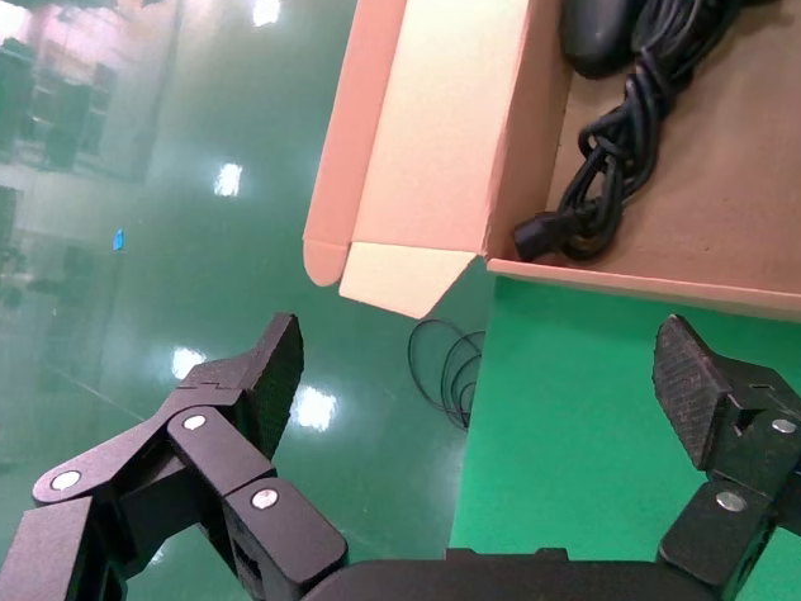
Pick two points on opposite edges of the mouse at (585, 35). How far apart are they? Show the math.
Real span ~ 4.0 cm
Endpoints: (560, 35), (630, 35)
Apparent span = 630 - 560 = 70 px
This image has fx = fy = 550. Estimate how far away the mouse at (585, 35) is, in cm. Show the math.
Depth = focal length * real span / apparent span = 550 * 4.0 / 70 = 31.4 cm
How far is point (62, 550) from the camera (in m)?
0.076
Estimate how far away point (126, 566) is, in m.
0.098
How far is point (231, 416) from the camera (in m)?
0.114
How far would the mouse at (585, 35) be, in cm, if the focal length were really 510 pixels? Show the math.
Depth = focal length * real span / apparent span = 510 * 4.0 / 70 = 29.1 cm
